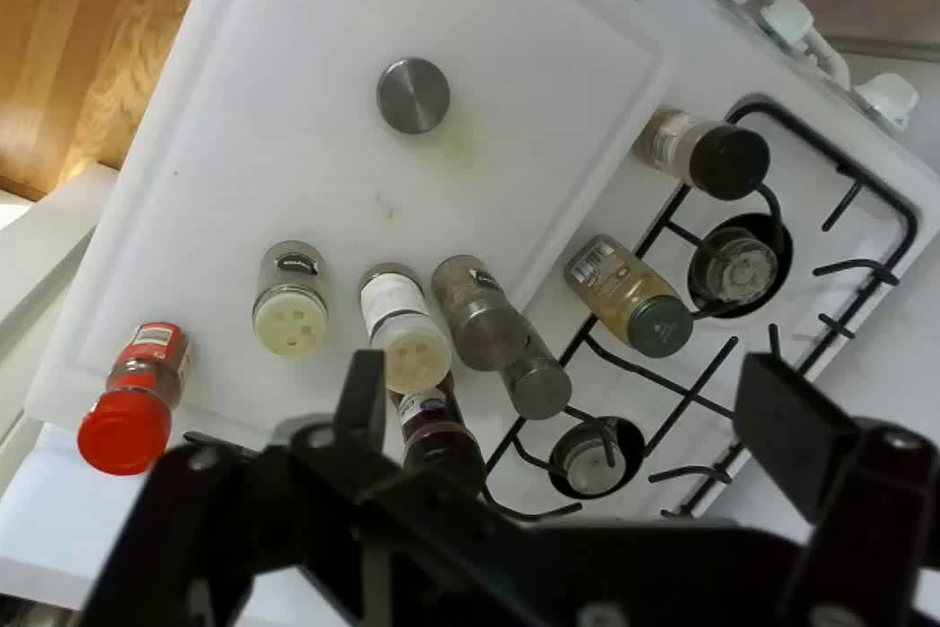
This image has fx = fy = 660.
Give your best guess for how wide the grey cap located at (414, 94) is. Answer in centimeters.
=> 4.5
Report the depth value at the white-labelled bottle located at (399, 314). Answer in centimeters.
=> 38.5
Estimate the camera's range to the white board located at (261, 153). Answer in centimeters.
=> 41.1
